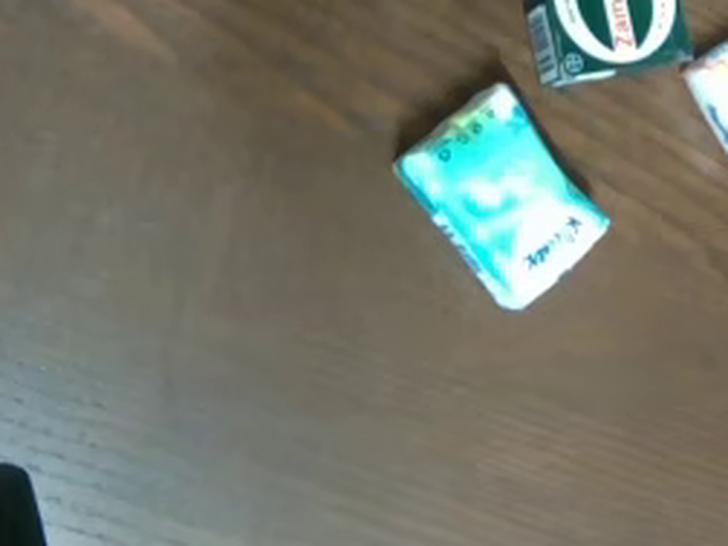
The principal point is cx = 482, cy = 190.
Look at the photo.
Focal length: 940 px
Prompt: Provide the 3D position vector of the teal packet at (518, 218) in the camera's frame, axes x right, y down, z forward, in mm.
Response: (13, 11, 363)

